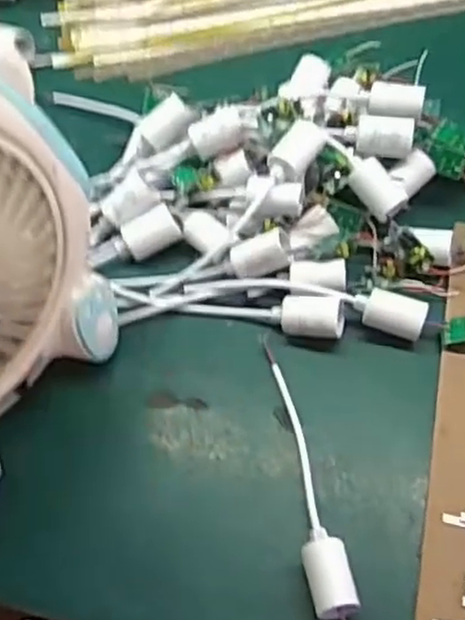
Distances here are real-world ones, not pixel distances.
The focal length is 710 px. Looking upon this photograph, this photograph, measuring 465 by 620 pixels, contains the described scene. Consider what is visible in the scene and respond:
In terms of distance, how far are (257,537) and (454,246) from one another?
272 mm

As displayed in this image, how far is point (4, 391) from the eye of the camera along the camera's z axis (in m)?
0.49

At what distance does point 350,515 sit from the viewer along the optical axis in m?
0.45

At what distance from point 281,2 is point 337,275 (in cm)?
36.0

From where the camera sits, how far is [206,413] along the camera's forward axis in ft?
1.68

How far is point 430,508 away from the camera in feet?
1.47

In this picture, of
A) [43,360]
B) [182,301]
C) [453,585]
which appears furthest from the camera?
[182,301]

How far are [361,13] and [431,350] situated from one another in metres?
0.40

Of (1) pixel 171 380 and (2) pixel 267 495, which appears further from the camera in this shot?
(1) pixel 171 380

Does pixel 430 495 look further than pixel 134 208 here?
No

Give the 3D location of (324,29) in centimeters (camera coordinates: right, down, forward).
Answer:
(9.5, -28.1, 73.9)

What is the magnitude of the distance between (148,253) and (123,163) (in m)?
0.09

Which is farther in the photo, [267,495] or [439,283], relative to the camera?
[439,283]

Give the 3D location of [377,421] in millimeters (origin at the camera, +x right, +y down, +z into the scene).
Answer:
(104, 80, 493)

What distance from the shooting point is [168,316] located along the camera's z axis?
0.56 metres

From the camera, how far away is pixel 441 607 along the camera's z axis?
409 mm

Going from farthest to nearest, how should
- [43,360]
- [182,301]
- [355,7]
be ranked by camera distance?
[355,7] → [182,301] → [43,360]

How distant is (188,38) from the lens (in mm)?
744

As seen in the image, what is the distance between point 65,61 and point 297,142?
31.5cm

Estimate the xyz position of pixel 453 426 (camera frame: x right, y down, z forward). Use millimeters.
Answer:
(153, 81, 473)

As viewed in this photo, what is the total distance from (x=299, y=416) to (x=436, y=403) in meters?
0.10

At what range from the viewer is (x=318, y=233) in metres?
0.56

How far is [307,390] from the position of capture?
51.1cm
